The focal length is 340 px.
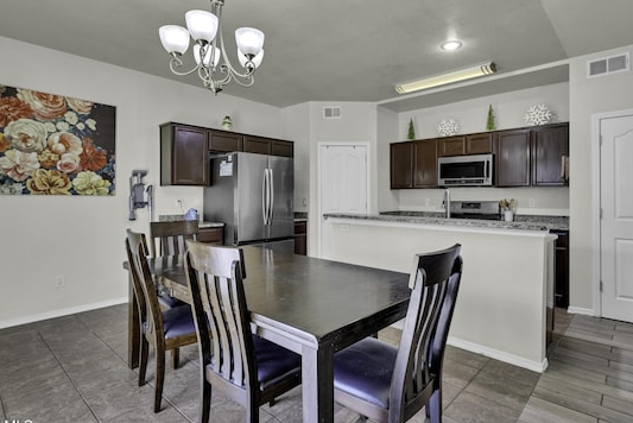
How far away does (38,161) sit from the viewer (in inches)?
138

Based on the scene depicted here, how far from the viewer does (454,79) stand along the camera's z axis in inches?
155

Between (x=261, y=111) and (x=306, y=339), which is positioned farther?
(x=261, y=111)

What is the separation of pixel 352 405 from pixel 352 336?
350 mm

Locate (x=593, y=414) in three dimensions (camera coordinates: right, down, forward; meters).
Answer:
(1.57, 1.14, 1.92)

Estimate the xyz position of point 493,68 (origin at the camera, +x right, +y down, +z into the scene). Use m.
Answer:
(1.97, -1.59, 3.64)

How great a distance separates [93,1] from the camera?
8.62 ft

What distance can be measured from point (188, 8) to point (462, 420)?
3.41 m

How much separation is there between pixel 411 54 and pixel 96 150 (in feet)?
11.8

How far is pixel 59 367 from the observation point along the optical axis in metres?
2.56

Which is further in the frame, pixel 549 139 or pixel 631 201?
pixel 549 139

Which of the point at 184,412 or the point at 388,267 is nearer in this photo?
the point at 184,412

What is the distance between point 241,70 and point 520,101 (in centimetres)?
375

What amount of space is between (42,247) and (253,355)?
3.31 metres

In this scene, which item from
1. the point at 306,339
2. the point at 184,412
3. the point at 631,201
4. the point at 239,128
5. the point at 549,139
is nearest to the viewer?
the point at 306,339

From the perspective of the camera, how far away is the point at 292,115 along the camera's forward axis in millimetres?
5630

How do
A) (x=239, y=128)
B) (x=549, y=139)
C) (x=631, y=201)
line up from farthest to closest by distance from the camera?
(x=239, y=128) > (x=549, y=139) > (x=631, y=201)

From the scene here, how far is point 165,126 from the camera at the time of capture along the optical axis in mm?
4235

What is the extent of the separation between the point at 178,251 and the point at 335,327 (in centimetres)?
218

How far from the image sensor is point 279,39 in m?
3.22

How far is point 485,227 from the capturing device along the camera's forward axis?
2574mm

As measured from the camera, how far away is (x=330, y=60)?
145 inches

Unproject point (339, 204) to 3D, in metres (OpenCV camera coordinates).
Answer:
(0.37, -0.11, 5.46)
